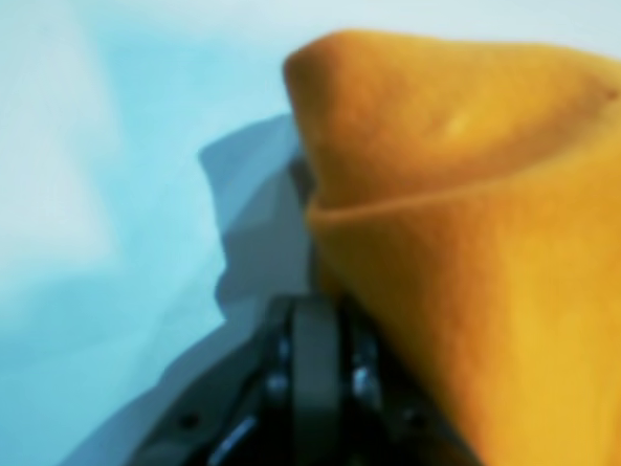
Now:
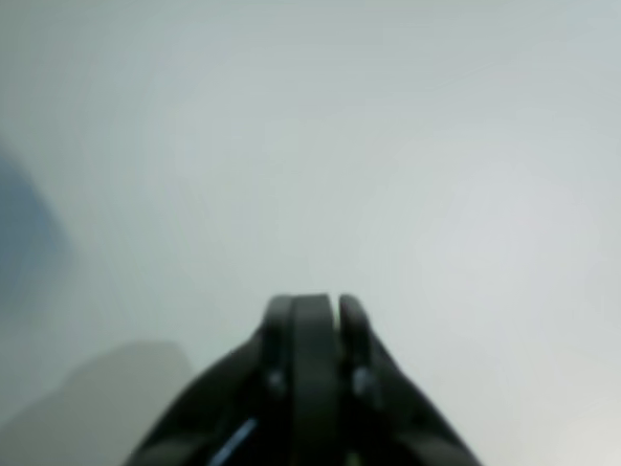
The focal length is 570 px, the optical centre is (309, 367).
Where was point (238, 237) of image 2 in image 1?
out of view
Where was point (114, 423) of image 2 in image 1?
out of view
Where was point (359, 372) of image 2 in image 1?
on the gripper
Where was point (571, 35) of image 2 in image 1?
out of view
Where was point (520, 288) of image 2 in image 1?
out of view
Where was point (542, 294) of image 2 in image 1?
out of view
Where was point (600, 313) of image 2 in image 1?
out of view
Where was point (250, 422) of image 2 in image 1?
on the gripper
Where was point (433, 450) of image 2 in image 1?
on the gripper
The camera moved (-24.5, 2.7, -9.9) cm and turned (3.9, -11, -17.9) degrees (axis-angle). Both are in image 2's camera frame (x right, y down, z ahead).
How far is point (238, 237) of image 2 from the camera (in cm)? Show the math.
In image 1: out of view, so can't triangulate
Estimated depth ≈ 18.3 cm
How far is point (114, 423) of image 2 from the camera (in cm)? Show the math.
In image 1: out of view, so can't triangulate
Estimated depth ≈ 18.3 cm
